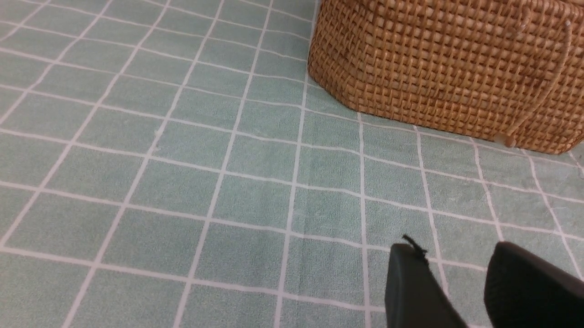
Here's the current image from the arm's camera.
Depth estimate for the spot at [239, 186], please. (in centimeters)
around 25.8cm
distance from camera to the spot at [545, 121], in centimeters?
around 32.5cm
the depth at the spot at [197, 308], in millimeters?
around 200mm
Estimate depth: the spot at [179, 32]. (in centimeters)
around 36.7cm
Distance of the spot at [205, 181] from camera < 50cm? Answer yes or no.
yes
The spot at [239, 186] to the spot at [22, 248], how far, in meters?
around 0.117m
